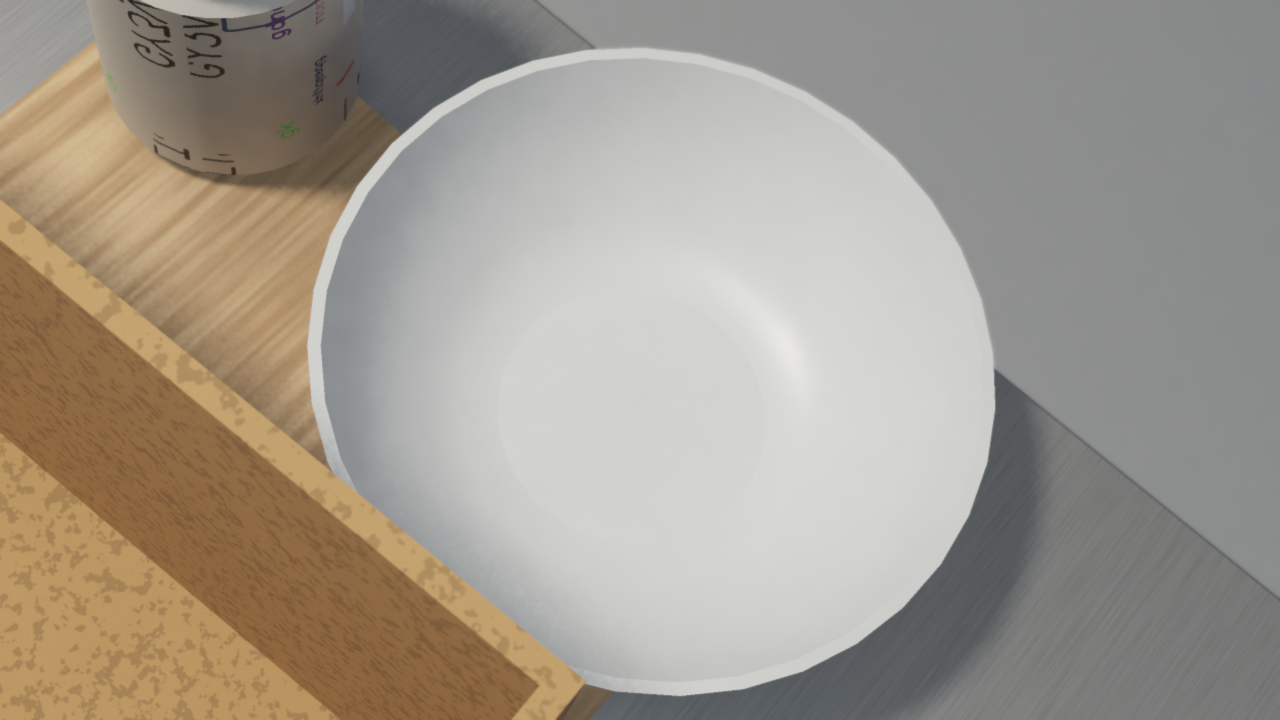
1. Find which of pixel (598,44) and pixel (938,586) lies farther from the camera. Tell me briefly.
Pixel (598,44), by depth.
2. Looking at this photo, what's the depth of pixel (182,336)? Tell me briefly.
0.471 m or so.
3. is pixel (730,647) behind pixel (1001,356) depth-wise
No.
